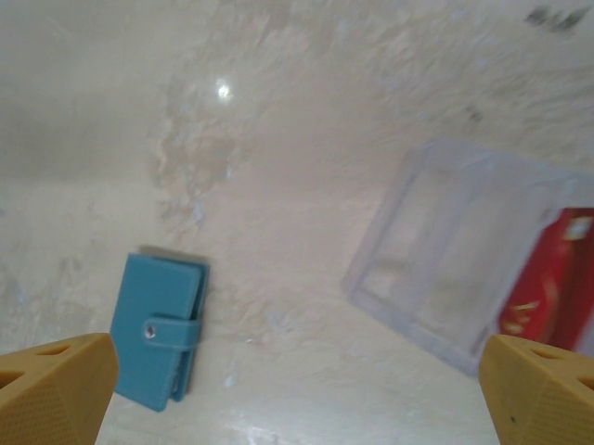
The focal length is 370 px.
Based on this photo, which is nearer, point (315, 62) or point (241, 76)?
point (315, 62)

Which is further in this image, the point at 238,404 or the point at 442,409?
the point at 238,404

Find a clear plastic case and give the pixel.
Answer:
(455,264)

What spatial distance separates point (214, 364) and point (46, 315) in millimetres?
193

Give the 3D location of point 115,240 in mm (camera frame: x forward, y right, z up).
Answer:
(331, -163, -18)

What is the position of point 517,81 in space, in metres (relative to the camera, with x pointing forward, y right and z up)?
(0.229, 0.141, 0.088)

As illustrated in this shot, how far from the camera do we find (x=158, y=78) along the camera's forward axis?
0.344 metres

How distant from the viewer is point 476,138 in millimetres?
233

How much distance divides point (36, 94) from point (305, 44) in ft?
1.061

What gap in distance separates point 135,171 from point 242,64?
0.448ft

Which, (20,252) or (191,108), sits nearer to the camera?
(191,108)

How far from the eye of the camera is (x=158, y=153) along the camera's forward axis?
32.9 centimetres

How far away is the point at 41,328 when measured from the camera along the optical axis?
1.140 feet

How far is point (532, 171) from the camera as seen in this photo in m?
0.218

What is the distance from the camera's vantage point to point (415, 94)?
252 mm

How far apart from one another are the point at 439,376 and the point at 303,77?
0.232m

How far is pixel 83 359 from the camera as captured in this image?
0.082m

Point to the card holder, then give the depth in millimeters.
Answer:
[158,331], 270 millimeters

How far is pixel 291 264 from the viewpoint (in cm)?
26.5
